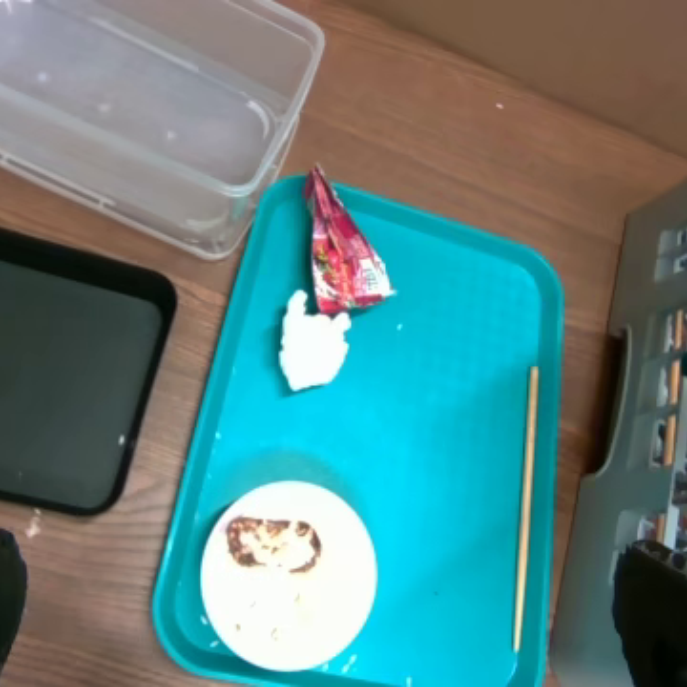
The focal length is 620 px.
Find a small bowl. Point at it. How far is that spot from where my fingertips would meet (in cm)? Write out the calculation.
Where the fingertips would meet: pixel (316, 565), depth ≈ 9.5 cm
Small bowl: pixel (289, 617), depth ≈ 43.5 cm
Ahead = object depth - fingertip depth = 43.5 - 9.5 = 34.0 cm
Right of the fingertips ≈ -2.3 cm
Down from the fingertips ≈ 15.7 cm
Distance = sqrt(ahead^2 + right^2 + down^2) = sqrt(34.0^2 + (-2.3)^2 + 15.7^2) = 37.5 cm
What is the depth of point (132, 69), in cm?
56.3
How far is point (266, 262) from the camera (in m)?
0.539
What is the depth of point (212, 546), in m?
0.432
